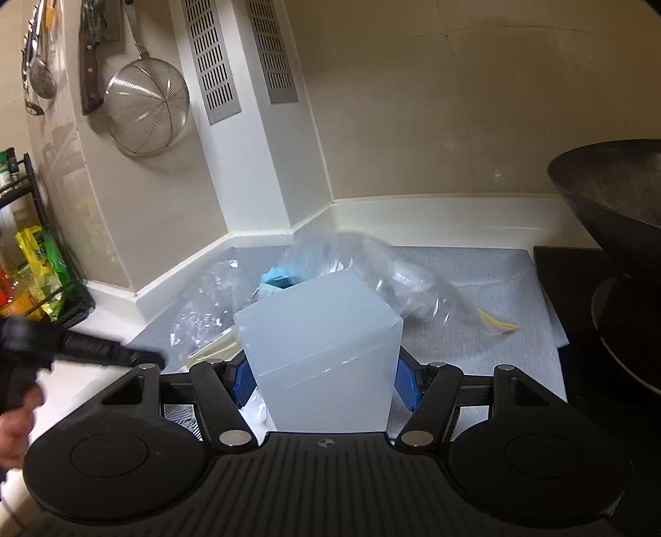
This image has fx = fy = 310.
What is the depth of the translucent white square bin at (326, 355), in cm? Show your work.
Physical size ≈ 5.4 cm
Edges: (257, 387), (401, 335)
Size in the image = √((401 − 257)² + (387 − 335)²) = 153 px
Distance from the camera = focal length × physical size ÷ size in the image = 310 × 5.4 ÷ 153 = 10.9 cm
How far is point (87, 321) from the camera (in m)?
0.516
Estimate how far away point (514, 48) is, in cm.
31.1
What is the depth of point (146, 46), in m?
0.342
